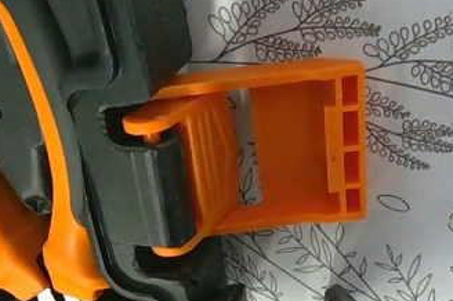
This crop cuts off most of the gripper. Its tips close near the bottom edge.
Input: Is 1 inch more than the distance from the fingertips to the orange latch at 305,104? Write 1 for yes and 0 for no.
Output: 0
